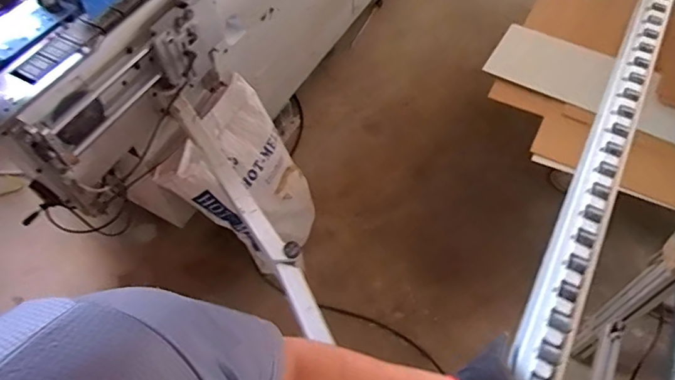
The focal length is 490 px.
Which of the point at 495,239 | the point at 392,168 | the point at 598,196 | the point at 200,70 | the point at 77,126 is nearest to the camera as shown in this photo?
the point at 598,196

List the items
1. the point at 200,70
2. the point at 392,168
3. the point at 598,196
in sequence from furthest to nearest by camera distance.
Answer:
1. the point at 392,168
2. the point at 200,70
3. the point at 598,196

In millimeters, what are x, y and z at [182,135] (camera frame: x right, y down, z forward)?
(-439, -155, 1384)

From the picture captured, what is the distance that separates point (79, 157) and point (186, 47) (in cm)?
36.0

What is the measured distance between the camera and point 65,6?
1061mm

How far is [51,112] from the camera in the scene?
1.074 m

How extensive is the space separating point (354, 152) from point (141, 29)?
1.036 meters

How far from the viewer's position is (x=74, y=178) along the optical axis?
3.719 feet

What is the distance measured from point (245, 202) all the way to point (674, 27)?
1.968m

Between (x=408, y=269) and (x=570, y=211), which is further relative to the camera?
(x=408, y=269)

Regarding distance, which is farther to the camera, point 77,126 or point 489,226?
point 489,226

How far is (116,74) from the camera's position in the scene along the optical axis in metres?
1.157

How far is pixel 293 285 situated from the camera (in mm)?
1004

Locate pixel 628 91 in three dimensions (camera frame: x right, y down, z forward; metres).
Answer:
(0.557, -0.188, 0.936)

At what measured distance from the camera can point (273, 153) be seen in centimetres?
156.6

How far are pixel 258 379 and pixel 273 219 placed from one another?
1.231 metres

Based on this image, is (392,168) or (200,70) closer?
(200,70)

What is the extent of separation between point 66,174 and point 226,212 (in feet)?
1.674

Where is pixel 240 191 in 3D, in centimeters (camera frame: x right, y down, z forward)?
(-22.2, 0.4, 112.3)

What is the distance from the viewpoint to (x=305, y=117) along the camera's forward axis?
6.861ft

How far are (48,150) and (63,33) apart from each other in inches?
10.86

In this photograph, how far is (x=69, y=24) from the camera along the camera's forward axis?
110.1 cm

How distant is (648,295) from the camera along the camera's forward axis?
44.11 inches
